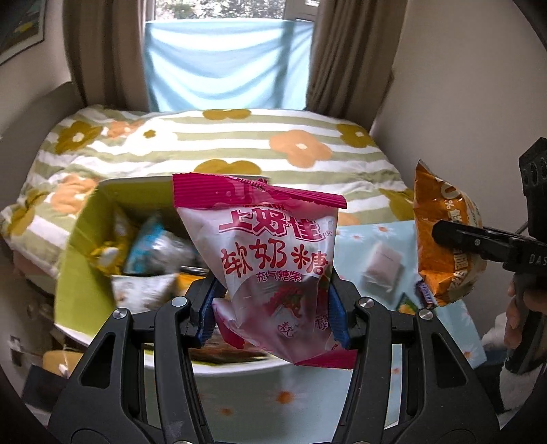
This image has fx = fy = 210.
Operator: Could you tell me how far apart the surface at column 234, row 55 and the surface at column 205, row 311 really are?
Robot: 143.1 centimetres.
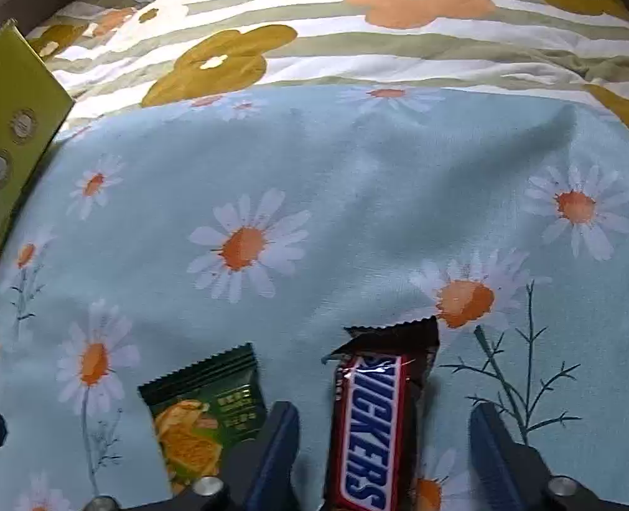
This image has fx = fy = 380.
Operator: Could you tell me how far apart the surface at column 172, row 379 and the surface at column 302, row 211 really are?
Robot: 9.1 centimetres.
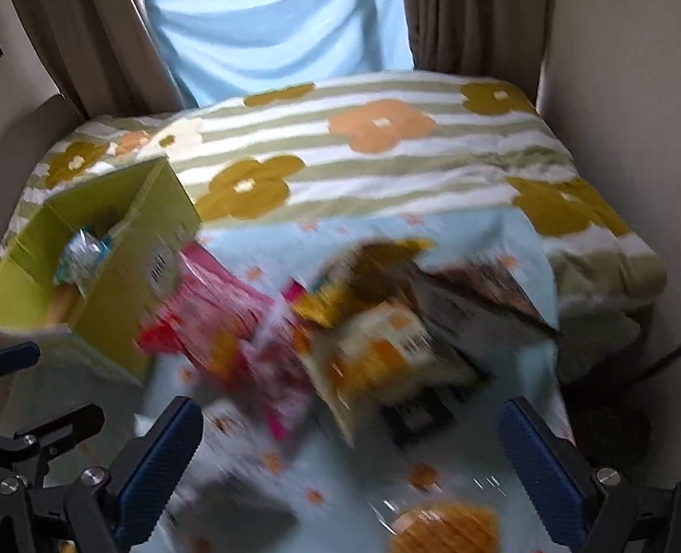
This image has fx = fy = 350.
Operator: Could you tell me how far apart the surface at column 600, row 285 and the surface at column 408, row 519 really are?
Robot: 46.6 centimetres.
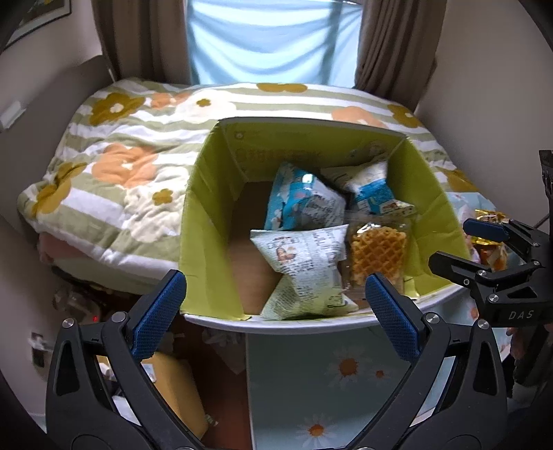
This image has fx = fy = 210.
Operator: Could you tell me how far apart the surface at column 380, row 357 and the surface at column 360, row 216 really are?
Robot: 20.3 centimetres.
